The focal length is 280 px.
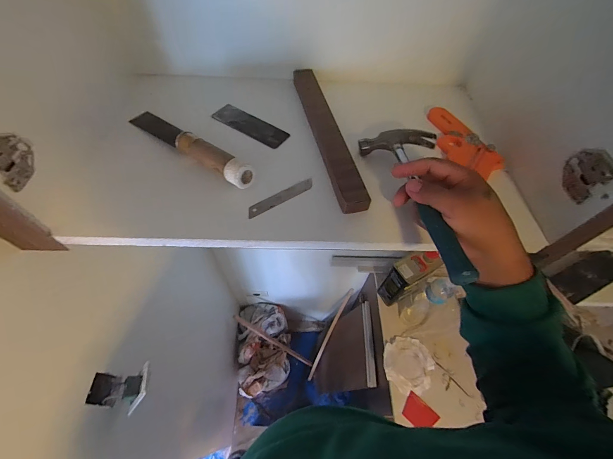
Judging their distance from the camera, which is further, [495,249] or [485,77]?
[485,77]

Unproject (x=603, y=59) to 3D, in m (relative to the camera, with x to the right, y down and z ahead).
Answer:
(0.272, -0.156, 0.261)

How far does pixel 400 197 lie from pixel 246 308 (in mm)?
1509

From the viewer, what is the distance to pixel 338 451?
0.269m

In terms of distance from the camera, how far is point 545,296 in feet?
0.983

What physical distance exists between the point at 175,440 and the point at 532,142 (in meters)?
1.073

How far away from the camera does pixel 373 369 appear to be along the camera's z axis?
1.148m

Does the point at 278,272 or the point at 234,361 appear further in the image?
the point at 234,361

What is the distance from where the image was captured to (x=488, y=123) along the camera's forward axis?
1.510ft

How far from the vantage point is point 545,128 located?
33.7 centimetres

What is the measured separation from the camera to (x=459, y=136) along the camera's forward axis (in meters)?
0.428

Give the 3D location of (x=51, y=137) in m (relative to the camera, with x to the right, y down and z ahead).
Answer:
(-0.345, -0.125, 0.385)

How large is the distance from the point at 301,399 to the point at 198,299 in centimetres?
106.1

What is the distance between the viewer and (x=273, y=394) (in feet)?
5.599

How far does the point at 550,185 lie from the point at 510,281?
0.468 ft

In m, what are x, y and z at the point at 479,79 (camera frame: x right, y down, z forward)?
(0.294, -0.255, 0.484)

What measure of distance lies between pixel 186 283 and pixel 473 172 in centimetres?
96.1

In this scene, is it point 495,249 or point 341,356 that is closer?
point 495,249

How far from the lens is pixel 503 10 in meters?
0.445

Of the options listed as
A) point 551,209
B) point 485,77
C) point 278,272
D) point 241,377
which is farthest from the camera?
point 241,377

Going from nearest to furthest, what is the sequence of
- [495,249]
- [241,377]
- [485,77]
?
[495,249], [485,77], [241,377]

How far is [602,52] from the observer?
0.265 meters

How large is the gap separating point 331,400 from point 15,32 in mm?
1882
